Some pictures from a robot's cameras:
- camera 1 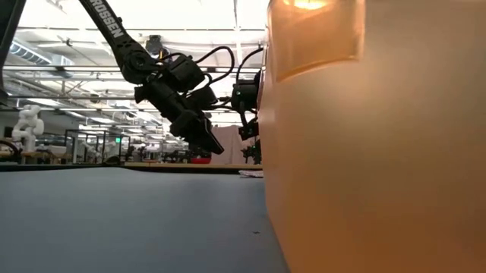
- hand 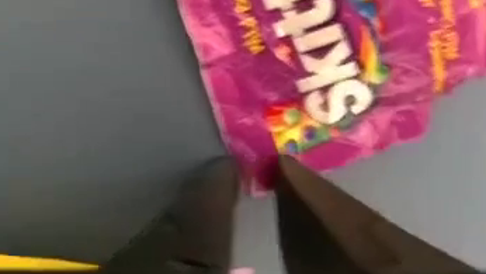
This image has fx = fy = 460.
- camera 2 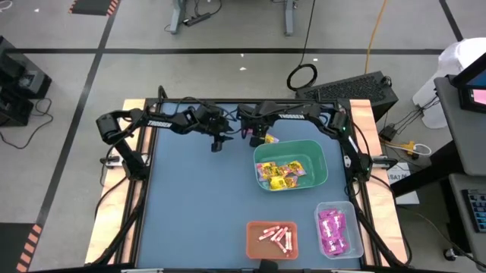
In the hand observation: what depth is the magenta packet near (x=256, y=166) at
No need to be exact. 10 centimeters, roughly.
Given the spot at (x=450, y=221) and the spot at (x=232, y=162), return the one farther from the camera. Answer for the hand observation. The spot at (x=450, y=221), it's more distant.
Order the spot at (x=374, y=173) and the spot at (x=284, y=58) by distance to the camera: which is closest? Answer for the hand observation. The spot at (x=284, y=58), by the look of it.
